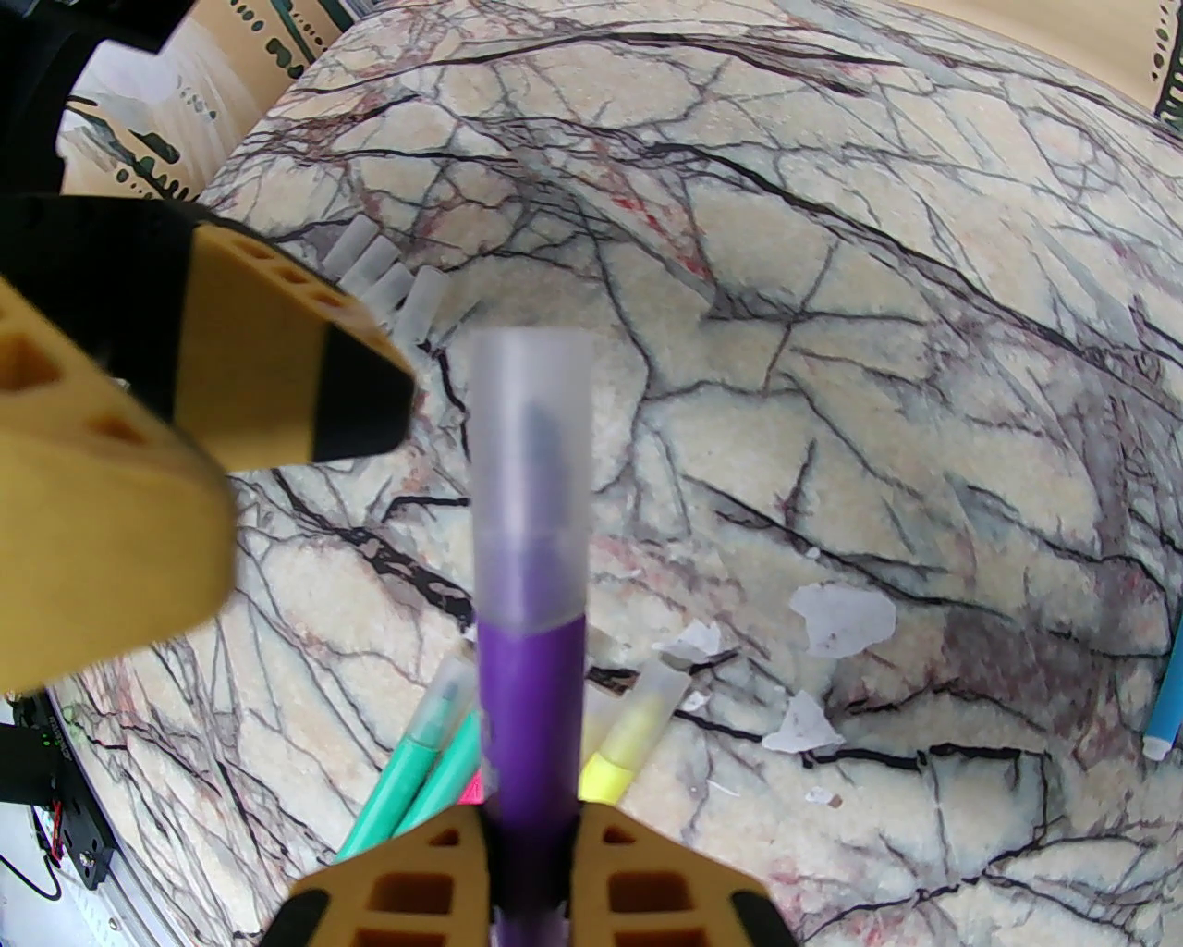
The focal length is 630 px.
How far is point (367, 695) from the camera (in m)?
0.23
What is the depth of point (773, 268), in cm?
22.2
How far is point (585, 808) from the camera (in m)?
0.08
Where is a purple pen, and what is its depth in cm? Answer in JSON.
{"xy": [531, 376], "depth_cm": 6.6}
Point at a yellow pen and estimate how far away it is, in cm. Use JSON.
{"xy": [647, 708], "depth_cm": 18.4}
